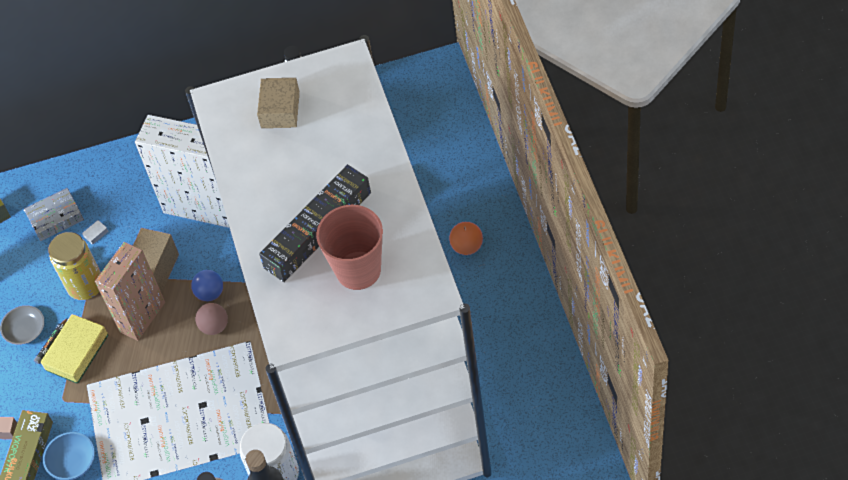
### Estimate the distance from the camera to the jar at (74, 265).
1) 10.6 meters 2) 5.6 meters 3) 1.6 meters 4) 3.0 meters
4)

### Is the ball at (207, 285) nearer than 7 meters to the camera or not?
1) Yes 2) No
1)

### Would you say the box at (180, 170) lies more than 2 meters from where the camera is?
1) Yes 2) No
1)

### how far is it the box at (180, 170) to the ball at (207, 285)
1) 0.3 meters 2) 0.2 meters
2)

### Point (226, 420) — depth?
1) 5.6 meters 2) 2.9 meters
2)

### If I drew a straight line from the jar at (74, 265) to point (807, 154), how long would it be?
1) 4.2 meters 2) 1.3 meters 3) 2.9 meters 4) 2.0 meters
4)

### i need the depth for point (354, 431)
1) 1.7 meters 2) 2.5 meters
2)

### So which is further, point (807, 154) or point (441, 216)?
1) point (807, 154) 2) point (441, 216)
1)

